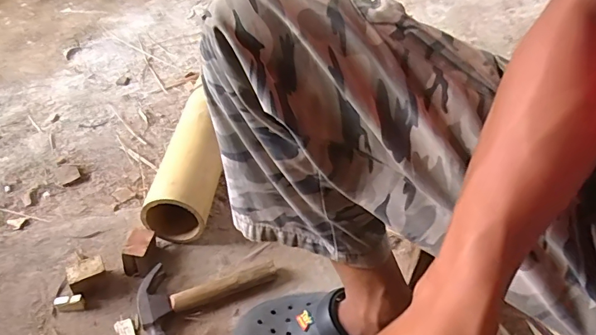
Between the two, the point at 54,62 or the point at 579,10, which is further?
the point at 54,62

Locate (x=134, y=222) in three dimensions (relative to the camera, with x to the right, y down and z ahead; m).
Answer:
(-0.303, 0.102, 0.775)

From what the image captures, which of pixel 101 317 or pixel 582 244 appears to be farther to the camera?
pixel 101 317

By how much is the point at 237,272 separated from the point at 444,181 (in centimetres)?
40.9

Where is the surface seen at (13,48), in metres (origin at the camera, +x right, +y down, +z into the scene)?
(-0.908, -0.380, 1.263)

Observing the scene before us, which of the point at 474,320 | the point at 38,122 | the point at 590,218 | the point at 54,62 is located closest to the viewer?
the point at 474,320

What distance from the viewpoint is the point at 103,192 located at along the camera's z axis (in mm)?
870

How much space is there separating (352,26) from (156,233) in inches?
20.33

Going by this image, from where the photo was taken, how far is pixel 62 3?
1408 millimetres

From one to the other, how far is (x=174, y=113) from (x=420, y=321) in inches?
34.88

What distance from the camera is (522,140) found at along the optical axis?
30.9 cm

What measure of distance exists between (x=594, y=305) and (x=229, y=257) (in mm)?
507

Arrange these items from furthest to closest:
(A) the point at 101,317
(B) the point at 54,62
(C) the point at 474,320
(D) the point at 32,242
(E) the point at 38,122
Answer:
1. (B) the point at 54,62
2. (E) the point at 38,122
3. (D) the point at 32,242
4. (A) the point at 101,317
5. (C) the point at 474,320

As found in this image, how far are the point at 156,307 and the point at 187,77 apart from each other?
69.4 centimetres

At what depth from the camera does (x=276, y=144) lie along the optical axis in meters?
0.42

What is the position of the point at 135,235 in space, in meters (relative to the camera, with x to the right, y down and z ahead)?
(-0.279, 0.116, 0.721)

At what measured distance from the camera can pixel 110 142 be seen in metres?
0.98

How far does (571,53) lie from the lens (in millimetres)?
309

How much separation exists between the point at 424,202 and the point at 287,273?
1.195 ft

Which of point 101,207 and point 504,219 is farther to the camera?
point 101,207

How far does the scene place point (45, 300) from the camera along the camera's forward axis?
2.208 feet

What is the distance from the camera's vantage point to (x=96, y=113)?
1064mm

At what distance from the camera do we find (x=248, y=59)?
35.7 centimetres
